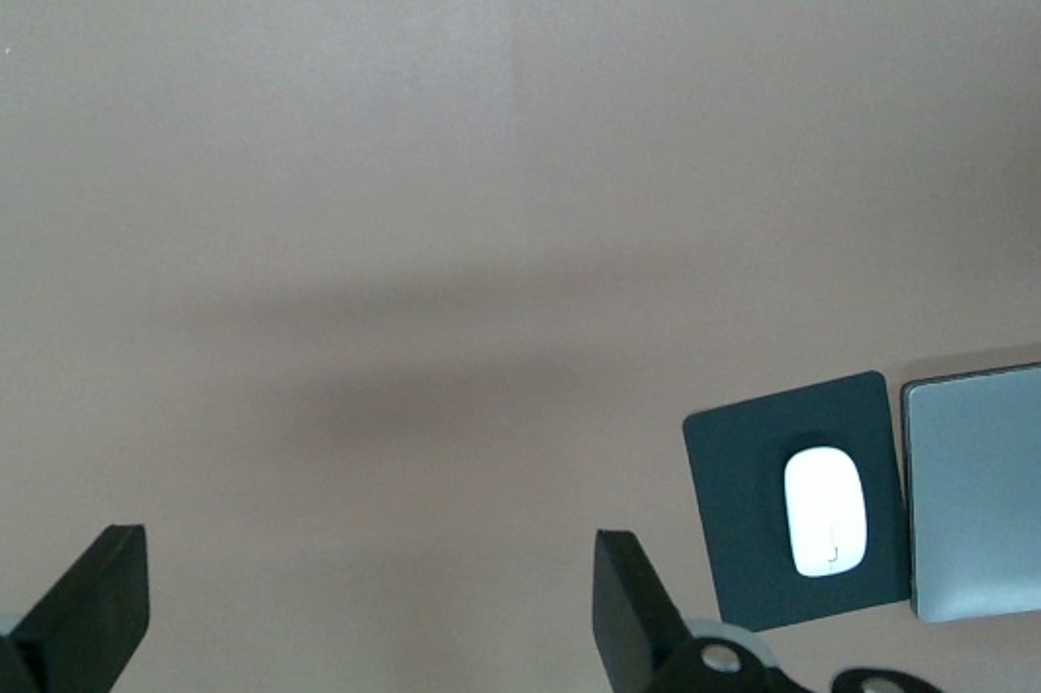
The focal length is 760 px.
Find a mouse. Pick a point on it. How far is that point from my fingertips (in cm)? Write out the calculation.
Where the fingertips would meet: pixel (373, 545), depth: about 16.4 cm
Mouse: pixel (826, 511), depth: about 60.0 cm
Forward = object depth - fingertip depth = 60.0 - 16.4 = 43.6 cm
Right of the fingertips: about 33.4 cm
Down from the fingertips: about 13.9 cm
Straight-line distance = sqrt(forward^2 + right^2 + down^2) = sqrt(43.6^2 + 33.4^2 + 13.9^2) = 56.7 cm
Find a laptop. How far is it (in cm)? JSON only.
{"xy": [975, 496], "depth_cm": 60.2}
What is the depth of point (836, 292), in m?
0.579
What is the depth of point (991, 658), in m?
0.637
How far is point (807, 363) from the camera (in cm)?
59.0
